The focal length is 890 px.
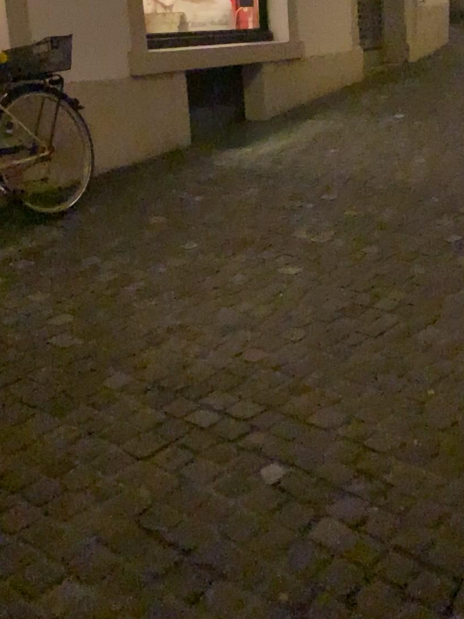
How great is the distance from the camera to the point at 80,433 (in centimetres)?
270

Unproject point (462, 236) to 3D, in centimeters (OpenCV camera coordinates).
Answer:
(107, -34, 405)

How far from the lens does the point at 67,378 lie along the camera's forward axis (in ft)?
9.90

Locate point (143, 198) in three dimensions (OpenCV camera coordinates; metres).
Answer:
(-0.50, -0.62, 4.98)

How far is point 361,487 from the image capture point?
236 cm

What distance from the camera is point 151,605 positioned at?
2.03m

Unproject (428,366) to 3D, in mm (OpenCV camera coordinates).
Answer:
(650, 188, 2934)

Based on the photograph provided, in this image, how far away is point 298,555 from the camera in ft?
7.03

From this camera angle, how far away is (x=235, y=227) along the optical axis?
438cm

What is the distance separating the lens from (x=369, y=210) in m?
4.50

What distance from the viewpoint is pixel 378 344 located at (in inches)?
122

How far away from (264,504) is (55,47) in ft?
10.9

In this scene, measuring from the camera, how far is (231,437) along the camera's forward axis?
8.61 feet
